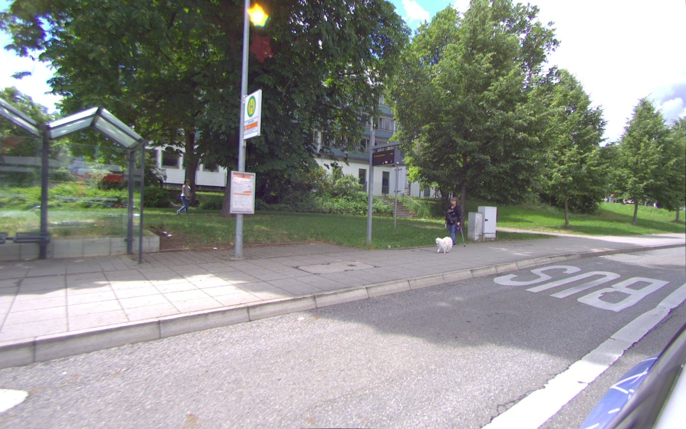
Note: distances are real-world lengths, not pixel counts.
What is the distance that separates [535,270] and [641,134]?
24377mm

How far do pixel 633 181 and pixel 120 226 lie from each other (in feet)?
99.0

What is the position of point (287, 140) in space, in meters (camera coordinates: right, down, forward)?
(-2.05, -2.70, 14.32)

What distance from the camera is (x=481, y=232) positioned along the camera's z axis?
44.0 feet

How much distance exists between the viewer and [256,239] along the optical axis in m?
10.5

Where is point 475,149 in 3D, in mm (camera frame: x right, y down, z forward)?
(5831, -2511, 15108)

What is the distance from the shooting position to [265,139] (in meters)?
14.5

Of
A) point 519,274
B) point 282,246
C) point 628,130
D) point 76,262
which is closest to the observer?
point 76,262

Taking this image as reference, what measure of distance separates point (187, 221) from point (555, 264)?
10823 millimetres

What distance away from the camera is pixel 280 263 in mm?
7278

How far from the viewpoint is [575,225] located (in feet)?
71.0

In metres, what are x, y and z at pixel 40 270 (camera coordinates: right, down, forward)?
(-5.03, 0.97, 5.99)

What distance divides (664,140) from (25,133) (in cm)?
3718

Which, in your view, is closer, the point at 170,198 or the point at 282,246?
the point at 282,246

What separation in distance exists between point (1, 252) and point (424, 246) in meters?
10.1

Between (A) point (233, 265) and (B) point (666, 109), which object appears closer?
(A) point (233, 265)

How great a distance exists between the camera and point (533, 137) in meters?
13.6

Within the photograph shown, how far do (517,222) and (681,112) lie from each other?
21.4 meters

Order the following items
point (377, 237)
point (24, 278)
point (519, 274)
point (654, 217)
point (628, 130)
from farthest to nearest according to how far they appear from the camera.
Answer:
point (654, 217) → point (628, 130) → point (377, 237) → point (519, 274) → point (24, 278)

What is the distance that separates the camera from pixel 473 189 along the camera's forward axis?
51.5ft

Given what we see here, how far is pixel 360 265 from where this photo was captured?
734cm

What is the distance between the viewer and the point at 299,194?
25665 mm

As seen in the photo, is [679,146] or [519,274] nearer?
[519,274]
